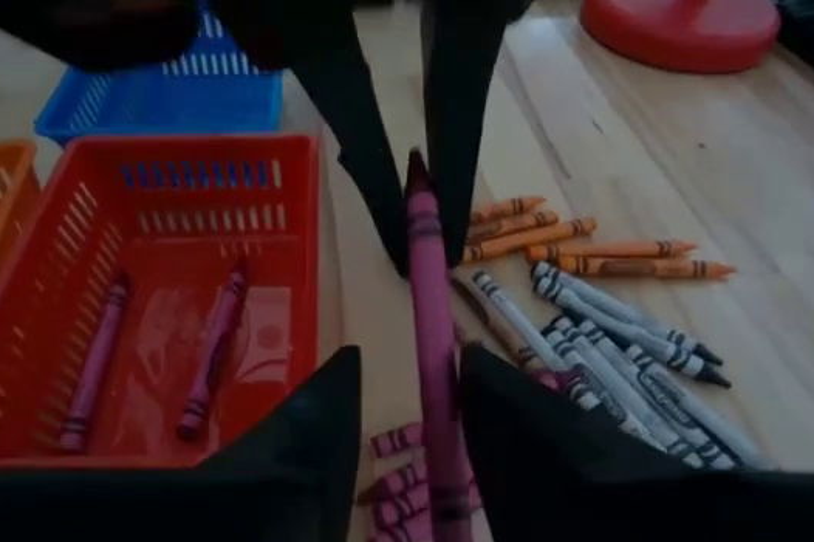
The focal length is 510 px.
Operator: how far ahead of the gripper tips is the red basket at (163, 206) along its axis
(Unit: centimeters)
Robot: 15.0
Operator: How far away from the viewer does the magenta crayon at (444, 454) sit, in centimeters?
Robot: 10.3
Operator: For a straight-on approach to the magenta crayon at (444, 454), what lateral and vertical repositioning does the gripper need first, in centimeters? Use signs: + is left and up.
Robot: [-0.6, -1.4]
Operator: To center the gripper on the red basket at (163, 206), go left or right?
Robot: left
